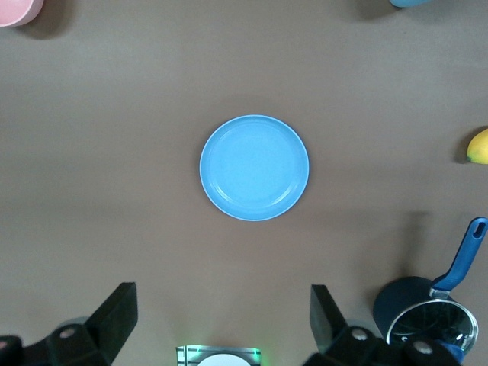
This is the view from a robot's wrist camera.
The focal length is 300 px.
[request] check: width of the blue plate at (x=255, y=158) < 40cm? (yes/no)
[reply] yes
